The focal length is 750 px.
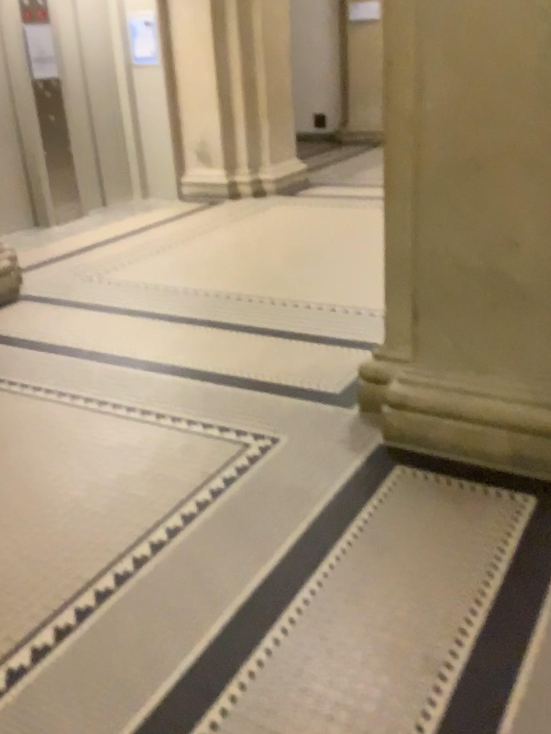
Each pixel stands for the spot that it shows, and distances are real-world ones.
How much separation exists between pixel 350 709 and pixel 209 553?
0.68m

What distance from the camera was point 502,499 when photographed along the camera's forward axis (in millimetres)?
2429

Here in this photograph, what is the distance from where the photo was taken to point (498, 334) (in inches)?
98.3

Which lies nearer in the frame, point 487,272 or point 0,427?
point 487,272

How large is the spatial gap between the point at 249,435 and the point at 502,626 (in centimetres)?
128

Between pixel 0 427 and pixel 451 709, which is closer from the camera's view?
pixel 451 709

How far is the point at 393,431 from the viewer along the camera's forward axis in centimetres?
274

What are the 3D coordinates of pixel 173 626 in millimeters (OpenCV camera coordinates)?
(-264, 671, 1964)

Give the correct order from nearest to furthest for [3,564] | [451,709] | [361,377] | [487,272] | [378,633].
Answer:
[451,709]
[378,633]
[3,564]
[487,272]
[361,377]

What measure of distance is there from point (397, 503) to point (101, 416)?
1.34m

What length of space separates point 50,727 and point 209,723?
1.17 feet

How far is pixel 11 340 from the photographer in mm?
4046

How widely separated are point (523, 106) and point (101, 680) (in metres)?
1.94

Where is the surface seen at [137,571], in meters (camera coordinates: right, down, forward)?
(-0.40, 0.59, 2.18)

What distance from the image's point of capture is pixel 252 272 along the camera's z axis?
491cm

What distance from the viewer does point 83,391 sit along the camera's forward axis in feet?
11.1

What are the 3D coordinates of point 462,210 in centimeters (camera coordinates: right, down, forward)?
(60, -50, 241)

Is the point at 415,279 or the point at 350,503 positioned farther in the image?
the point at 415,279

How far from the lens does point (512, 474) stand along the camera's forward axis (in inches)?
100

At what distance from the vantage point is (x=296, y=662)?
6.02 feet

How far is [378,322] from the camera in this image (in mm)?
3896

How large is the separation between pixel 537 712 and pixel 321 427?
1432mm

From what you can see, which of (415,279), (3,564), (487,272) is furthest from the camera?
(415,279)
